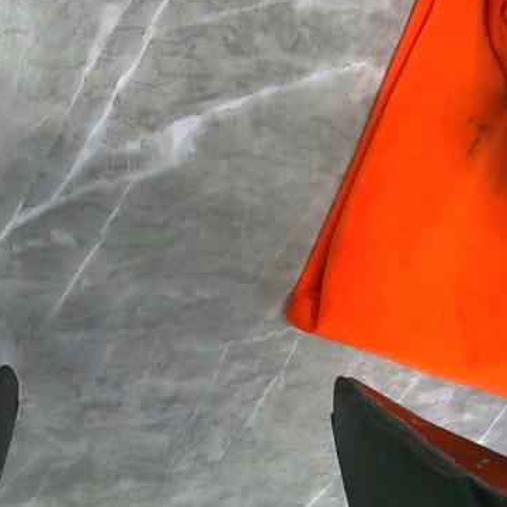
Align with the orange fabric near (438, 271): left or right? Tell me briefly.
Right, I think.
Report the distance the orange fabric near (438, 271) lies ahead of the fingertips along the gripper's heading. Tell me briefly.
The orange fabric near (438, 271): 9.1 centimetres.
